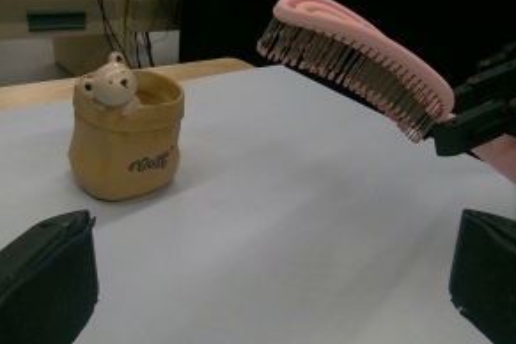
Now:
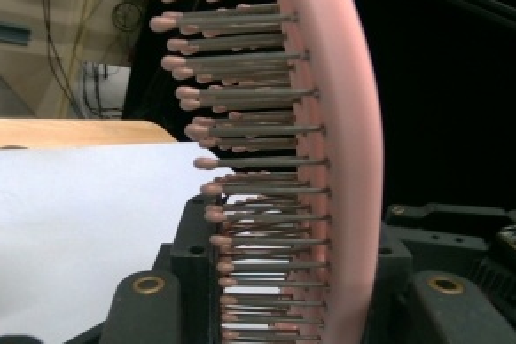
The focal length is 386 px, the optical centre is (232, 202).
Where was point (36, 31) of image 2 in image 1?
[90, 12]
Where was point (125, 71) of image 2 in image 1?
[173, 34]
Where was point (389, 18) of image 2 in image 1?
out of view
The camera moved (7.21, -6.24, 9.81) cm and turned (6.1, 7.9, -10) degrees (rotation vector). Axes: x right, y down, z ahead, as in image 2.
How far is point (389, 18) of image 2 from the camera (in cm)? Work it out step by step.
Same point in image 1: out of view, so can't triangulate
Depth by eye ~ 100.3 cm
